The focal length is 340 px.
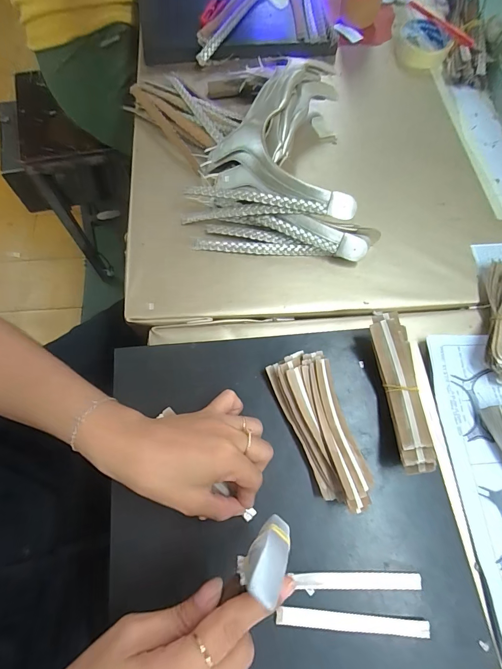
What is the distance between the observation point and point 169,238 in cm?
41.6

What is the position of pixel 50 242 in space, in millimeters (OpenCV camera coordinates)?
(-770, -352, 1302)

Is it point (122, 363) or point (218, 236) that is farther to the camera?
point (218, 236)

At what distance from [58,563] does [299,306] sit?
0.381 m

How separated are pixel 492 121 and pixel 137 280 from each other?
22.79 inches

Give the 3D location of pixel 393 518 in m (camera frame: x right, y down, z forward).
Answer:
(0.127, 0.165, 0.303)

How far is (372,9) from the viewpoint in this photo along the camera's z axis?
1.850 ft

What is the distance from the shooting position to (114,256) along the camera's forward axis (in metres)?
1.218

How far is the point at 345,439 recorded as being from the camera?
31.1 centimetres

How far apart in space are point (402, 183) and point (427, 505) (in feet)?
1.302

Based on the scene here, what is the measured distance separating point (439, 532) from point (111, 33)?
33.60 inches

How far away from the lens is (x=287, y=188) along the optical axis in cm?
38.6

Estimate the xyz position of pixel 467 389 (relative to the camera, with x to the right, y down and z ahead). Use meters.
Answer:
(0.236, 0.060, 0.371)

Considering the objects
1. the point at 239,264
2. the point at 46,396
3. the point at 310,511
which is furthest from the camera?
the point at 239,264

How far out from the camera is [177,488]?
0.807 ft

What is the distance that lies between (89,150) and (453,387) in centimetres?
83.6

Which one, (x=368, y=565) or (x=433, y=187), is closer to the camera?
(x=368, y=565)

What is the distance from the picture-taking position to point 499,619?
294mm

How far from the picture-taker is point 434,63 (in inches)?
21.29

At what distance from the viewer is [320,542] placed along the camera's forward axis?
29.4cm

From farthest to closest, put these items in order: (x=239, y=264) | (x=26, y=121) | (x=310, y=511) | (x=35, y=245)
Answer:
(x=35, y=245) → (x=26, y=121) → (x=239, y=264) → (x=310, y=511)

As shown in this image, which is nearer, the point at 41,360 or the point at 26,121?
the point at 41,360

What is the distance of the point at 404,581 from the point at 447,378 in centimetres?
20.1
